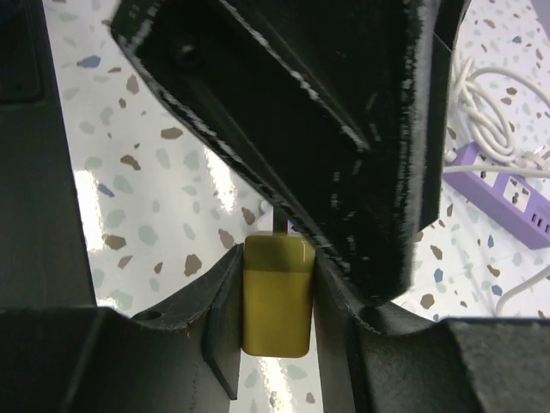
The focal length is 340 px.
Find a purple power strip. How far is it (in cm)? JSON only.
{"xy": [503, 195], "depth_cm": 38.6}
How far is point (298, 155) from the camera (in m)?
0.075
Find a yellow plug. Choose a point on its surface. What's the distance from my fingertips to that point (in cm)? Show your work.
Where the fingertips would meet: at (278, 252), depth: about 14.9 cm
Yellow plug: at (278, 275), depth: about 11.9 cm
Ahead = object depth - fingertip depth = 11.9 - 14.9 = -3.0 cm
Right of the fingertips: about 0.0 cm
Down from the fingertips: about 0.5 cm
Distance = sqrt(ahead^2 + right^2 + down^2) = sqrt((-3.0)^2 + 0.0^2 + 0.5^2) = 3.0 cm
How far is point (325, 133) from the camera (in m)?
0.072
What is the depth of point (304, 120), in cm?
7.2
